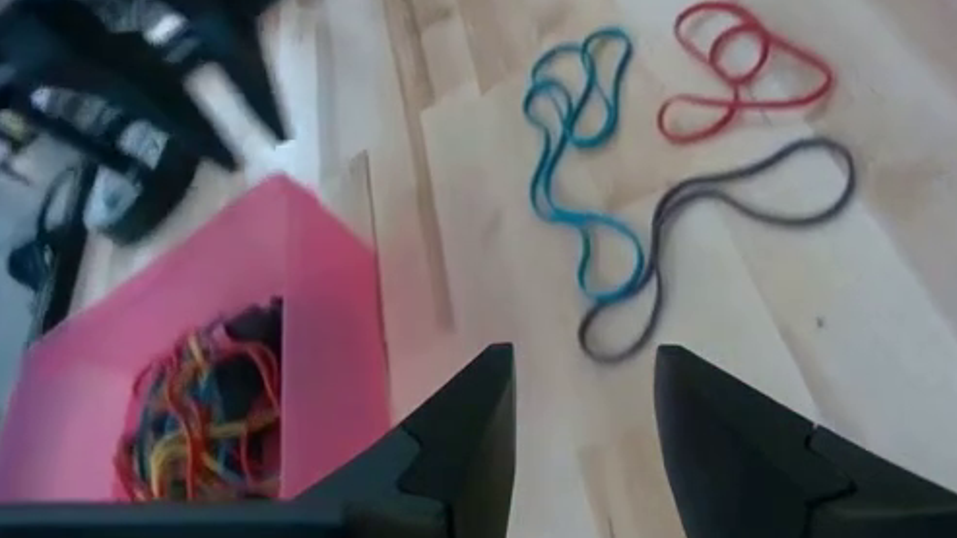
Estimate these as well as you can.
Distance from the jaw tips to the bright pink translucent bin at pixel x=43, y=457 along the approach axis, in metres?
About 0.220 metres.
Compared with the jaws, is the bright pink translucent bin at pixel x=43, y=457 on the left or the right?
Left.
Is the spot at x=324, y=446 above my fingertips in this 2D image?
No.
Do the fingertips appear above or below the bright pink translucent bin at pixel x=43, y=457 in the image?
Above.
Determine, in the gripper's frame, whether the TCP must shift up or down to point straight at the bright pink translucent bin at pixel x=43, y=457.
Down.
